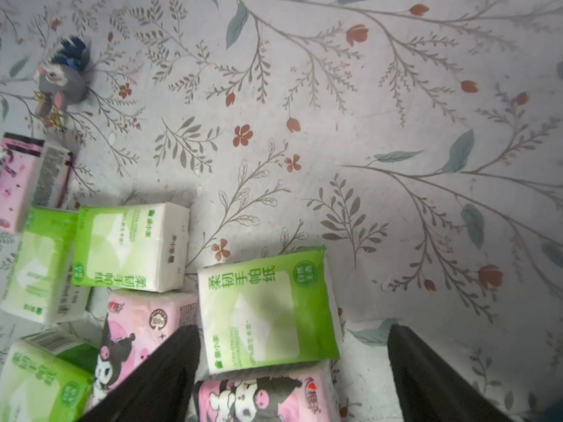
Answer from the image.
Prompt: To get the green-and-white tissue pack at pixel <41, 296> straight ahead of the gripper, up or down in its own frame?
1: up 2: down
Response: 2

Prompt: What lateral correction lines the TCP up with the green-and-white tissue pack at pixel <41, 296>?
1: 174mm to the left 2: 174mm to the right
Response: 1

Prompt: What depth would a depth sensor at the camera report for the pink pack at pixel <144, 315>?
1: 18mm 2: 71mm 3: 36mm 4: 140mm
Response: 4

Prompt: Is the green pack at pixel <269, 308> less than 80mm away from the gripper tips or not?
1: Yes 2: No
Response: 1

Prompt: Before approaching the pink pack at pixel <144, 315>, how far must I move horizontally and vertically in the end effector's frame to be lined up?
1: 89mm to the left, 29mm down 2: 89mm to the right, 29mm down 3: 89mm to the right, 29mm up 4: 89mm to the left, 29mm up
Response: 1

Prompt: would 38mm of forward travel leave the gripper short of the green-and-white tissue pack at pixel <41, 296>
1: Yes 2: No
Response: 1

